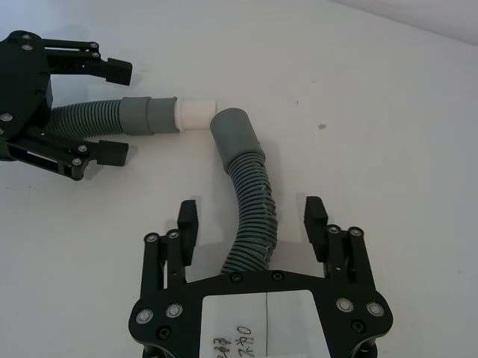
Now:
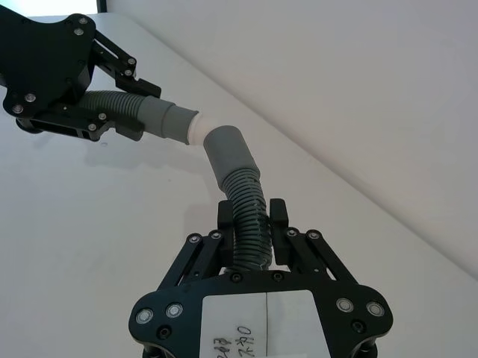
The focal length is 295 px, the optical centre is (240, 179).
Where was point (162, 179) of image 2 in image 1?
hidden
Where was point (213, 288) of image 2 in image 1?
on the gripper
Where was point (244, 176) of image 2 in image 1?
moved
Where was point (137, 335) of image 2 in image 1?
on the gripper
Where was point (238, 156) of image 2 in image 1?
moved
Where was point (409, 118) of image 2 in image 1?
out of view
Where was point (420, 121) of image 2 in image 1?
out of view
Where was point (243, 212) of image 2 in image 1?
moved
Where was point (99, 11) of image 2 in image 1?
out of view
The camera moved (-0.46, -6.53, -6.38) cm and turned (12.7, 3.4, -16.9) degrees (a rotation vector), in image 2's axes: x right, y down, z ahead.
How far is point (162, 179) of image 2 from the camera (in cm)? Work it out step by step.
Match in image 1: hidden, so can't triangulate
Depth: about 32.9 cm
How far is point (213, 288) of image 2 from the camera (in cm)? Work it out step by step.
Match in image 1: it moves with the camera, so can't triangulate
Depth: about 11.2 cm
